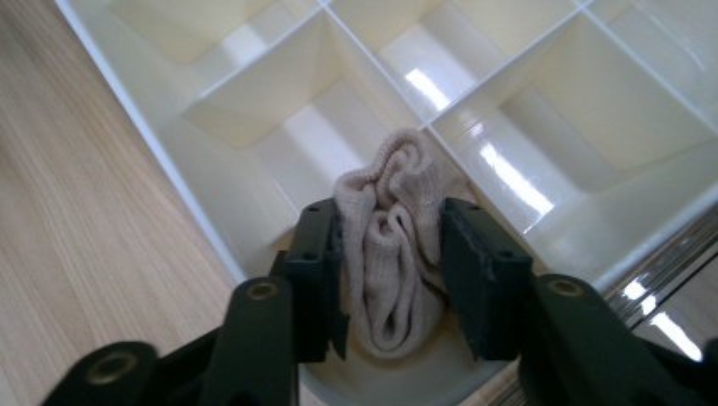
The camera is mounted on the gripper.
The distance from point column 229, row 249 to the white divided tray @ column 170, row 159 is 0.029 m.
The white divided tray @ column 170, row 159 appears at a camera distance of 0.093 m.
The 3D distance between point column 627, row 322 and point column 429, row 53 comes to 0.140 m.
